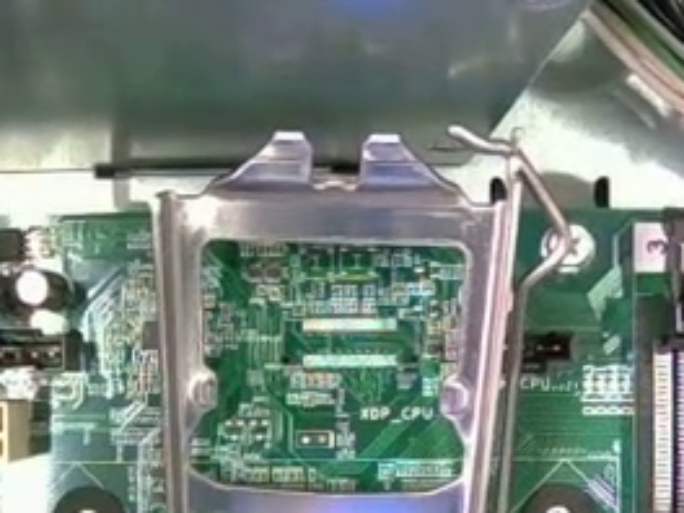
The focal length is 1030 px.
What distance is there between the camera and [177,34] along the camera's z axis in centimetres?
11.0

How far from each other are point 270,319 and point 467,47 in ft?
0.205

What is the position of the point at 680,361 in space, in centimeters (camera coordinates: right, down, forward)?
(5.2, 1.6, 16.1)

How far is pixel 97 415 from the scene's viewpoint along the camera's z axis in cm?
16.1

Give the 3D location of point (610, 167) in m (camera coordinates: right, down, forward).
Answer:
(0.045, -0.015, 0.179)

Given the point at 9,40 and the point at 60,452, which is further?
the point at 60,452

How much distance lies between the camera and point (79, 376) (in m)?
0.162

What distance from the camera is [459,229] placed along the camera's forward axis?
139 mm

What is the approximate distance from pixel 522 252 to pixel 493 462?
3.4cm

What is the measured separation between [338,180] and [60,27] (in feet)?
0.145

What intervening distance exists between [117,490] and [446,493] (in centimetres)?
5.2

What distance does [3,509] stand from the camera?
15.9 centimetres

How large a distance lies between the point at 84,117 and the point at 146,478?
2.24 inches

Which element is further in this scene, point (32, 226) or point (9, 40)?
point (32, 226)

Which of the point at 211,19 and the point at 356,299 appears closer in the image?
the point at 211,19

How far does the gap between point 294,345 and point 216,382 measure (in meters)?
0.014

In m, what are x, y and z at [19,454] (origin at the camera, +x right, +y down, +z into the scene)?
(-0.050, 0.030, 0.154)

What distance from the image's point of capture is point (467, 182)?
17.5 centimetres

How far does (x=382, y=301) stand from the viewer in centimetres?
16.5

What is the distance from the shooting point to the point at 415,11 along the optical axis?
0.344 ft

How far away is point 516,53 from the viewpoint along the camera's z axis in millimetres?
119
